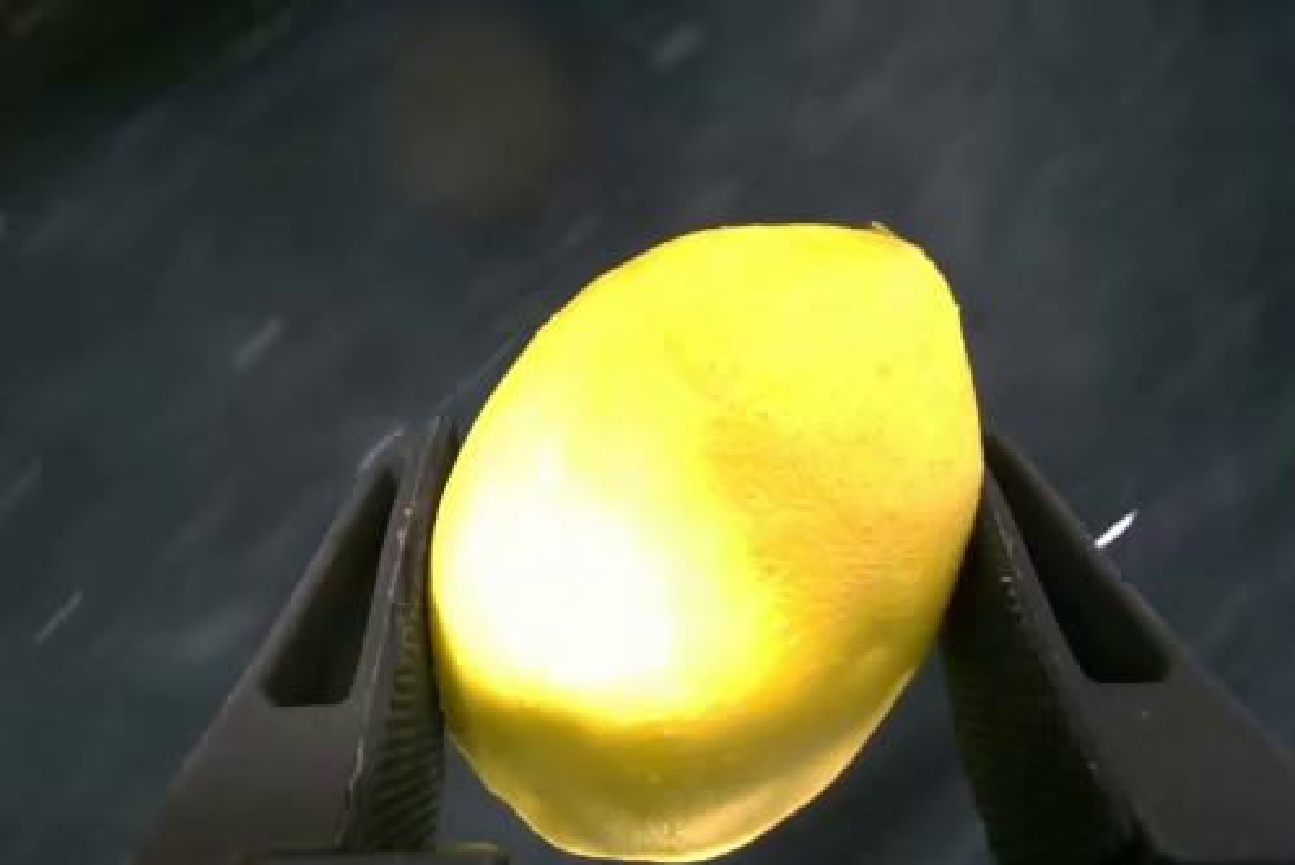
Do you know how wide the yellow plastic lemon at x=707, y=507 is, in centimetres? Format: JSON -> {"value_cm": 6.0}
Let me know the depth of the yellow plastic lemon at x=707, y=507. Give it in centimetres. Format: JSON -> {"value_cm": 8.1}
